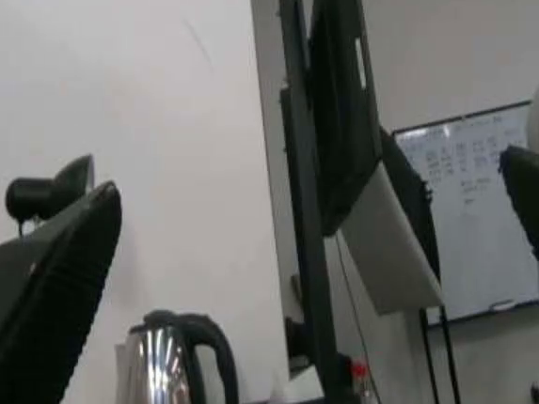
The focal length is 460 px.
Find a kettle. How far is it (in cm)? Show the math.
Position in the image: (171, 397)
Edges: (117, 390), (238, 390)
Apparent size = 238 - 117 = 121 px
Actual size ≈ 21.6 cm
Distance from the camera = focal length × actual size / apparent size = 460 × 21.6 / 121 = 82.1 cm
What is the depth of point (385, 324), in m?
2.833
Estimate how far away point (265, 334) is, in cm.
94.1
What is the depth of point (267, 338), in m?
0.939
